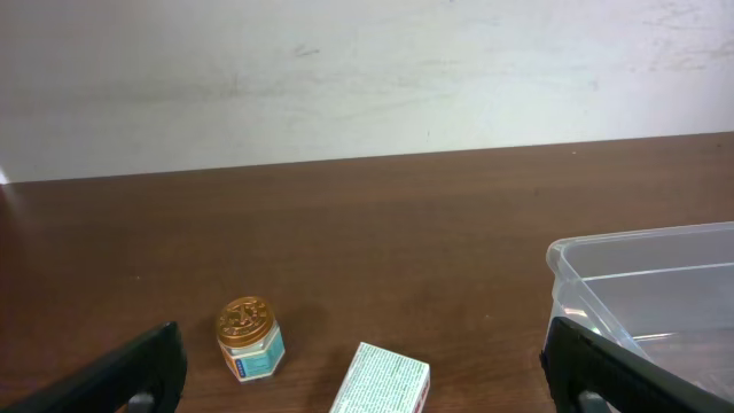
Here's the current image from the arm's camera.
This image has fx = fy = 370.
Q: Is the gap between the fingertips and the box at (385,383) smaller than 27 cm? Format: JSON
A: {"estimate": true}
